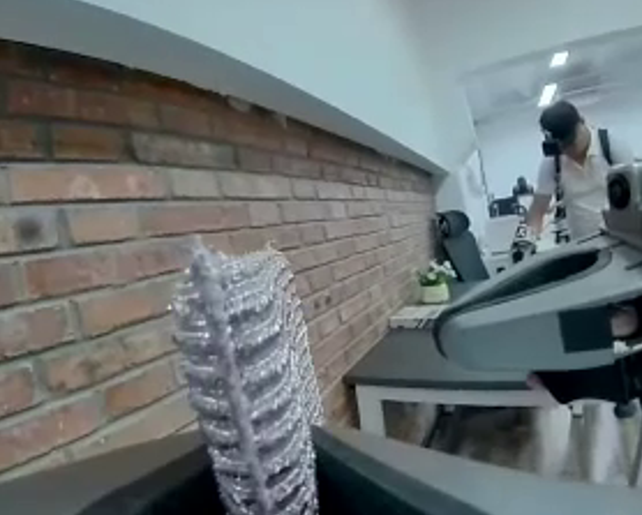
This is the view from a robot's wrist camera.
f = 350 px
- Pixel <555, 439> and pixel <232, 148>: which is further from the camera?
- pixel <555, 439>
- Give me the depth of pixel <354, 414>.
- 96.8cm
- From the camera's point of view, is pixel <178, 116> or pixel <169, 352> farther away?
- pixel <178, 116>
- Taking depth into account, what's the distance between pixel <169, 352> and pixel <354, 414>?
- 66.1cm
